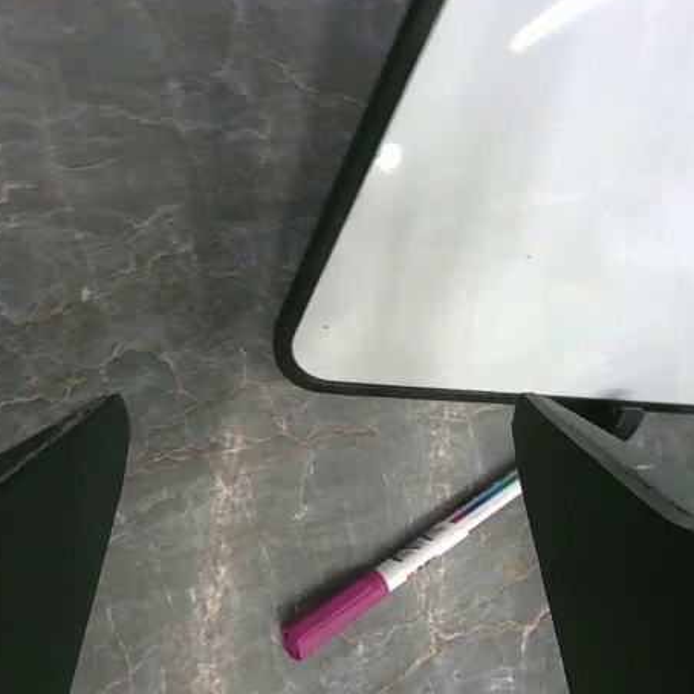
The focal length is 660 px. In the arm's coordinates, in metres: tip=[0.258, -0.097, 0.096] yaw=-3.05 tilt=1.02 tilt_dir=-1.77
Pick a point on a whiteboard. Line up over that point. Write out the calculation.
Whiteboard: pixel (650, 223)
Spot straight below the gripper: (218, 400)
Gap right in the picture ≈ 0.113 m
Gap up in the picture ≈ 0.055 m
Picture right, in the arm's axes = (cos(yaw), sin(yaw)) = (cos(-3.05), sin(-3.05)) = (-0.996, -0.091)
Picture up, in the arm's axes = (-sin(yaw), cos(yaw)) = (0.091, -0.996)
Move = gap right * picture right + gap up * picture up = 0.113 * (-0.996, -0.091) + 0.055 * (0.091, -0.996) = (-0.108, -0.065) m
Target = tip + move = (0.258, -0.097) + (-0.108, -0.065) = (0.150, -0.162) m
Length of the move = sqrt((-0.108)^2 + (-0.065)^2) = 0.126 m
Lined up before the move (within 0.02 m)? 0.126 >= 0.02, so no
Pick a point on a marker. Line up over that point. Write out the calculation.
Marker: pixel (317, 625)
Spot straight below the gripper: (218, 400)
Gap right in the picture ≈ 0.033 m
Gap up in the picture ≈ -0.078 m
Picture right, in the arm's axes = (cos(yaw), sin(yaw)) = (cos(-3.05), sin(-3.05)) = (-0.996, -0.091)
Picture up, in the arm's axes = (-sin(yaw), cos(yaw)) = (0.091, -0.996)
Move = gap right * picture right + gap up * picture up = 0.033 * (-0.996, -0.091) + (-0.078) * (0.091, -0.996) = (-0.040, 0.075) m
Target = tip + move = (0.258, -0.097) + (-0.040, 0.075) = (0.218, -0.022) m
Length of the move = sqrt((-0.040)^2 + 0.075^2) = 0.085 m
Lined up before the move (within 0.02 m)? 0.085 >= 0.02, so no
